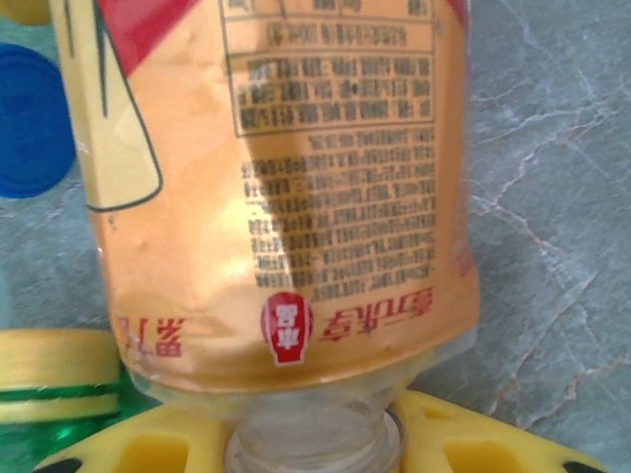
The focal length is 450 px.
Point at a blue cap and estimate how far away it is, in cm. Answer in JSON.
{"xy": [5, 113], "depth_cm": 8.9}
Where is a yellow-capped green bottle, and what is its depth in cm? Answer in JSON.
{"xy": [34, 374], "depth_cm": 9.6}
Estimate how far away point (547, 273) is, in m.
0.093
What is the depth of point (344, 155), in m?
0.050
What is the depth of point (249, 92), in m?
0.047
